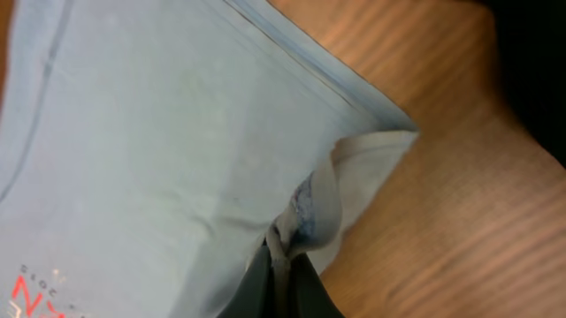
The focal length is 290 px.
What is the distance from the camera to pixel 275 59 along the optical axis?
0.634 feet

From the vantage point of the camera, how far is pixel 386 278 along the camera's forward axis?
218mm

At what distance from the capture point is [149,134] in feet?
0.801

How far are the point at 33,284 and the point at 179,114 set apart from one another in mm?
351

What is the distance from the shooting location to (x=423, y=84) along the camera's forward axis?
172mm

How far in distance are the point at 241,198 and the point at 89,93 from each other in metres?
0.164

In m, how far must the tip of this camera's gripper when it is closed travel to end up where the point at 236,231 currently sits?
0.159

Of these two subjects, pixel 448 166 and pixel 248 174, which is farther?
pixel 248 174

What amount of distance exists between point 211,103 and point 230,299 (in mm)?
186

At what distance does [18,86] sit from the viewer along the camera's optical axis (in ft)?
0.900

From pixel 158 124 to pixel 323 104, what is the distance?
0.138 meters

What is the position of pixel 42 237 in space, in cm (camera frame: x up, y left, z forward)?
(-9.4, 28.2, 33.7)

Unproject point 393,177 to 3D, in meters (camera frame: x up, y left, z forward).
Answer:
(-0.014, -0.076, 0.194)

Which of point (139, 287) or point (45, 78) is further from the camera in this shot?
point (139, 287)

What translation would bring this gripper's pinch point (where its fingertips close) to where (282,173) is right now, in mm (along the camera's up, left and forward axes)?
(23, -2, 122)

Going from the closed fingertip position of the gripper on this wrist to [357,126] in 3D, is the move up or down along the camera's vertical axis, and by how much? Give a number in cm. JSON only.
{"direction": "up", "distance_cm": 5.5}

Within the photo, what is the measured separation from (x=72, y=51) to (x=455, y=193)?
0.317 metres

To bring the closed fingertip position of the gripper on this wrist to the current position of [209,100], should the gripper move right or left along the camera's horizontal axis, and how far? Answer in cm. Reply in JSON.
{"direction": "left", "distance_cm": 5.4}

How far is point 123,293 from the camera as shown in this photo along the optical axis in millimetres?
322

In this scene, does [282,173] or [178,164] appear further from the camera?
[178,164]

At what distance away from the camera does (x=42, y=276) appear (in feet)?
1.186

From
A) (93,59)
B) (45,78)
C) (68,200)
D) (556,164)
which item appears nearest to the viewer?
(556,164)

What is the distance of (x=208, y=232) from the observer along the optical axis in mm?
257

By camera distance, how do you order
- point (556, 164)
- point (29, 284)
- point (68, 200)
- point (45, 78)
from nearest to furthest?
point (556, 164) → point (45, 78) → point (68, 200) → point (29, 284)

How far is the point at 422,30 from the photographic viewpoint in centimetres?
16.4

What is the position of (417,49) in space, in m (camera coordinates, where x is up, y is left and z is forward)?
(0.063, -0.081, 0.167)

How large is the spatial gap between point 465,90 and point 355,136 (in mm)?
68
